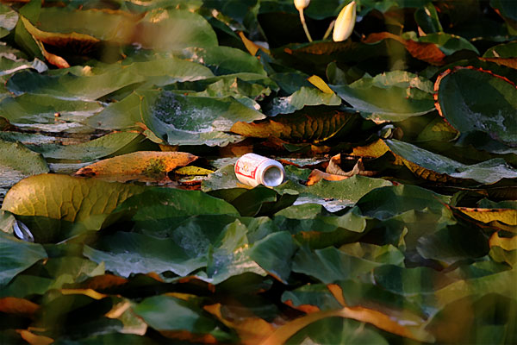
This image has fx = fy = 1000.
[request] Give me the longest visible dimension of the brown withered leaf seen at x=296, y=126. Measure in feet.
[reply] I make the brown withered leaf seen at x=296, y=126 about 1.0 feet.
[request] Between the large green leaf seen at x=105, y=78 and the dry curled leaf seen at x=138, y=166, which object is physically bigger?
[reply] The large green leaf, by longest dimension.
[request] How long is the discarded beer can seen at x=258, y=171 please, in feet?
[reply] 0.3 feet, roughly.
[request] Tell me if the discarded beer can seen at x=258, y=171 would slide into a 0.31 feet opening without touching the sides.
[reply] yes
